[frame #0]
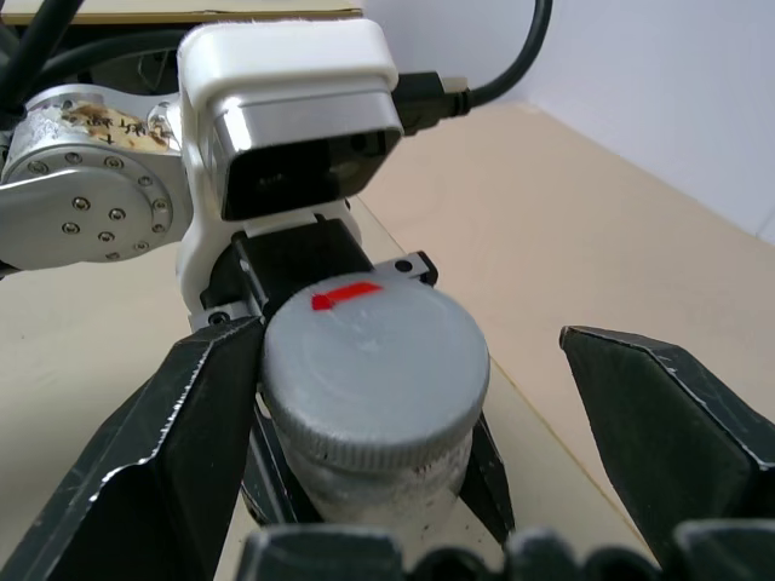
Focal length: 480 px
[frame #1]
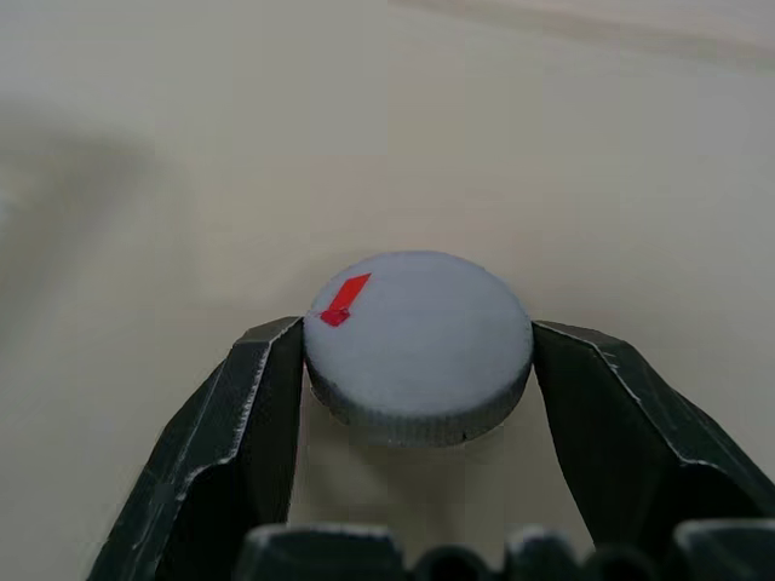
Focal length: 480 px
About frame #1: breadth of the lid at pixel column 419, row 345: 4 centimetres
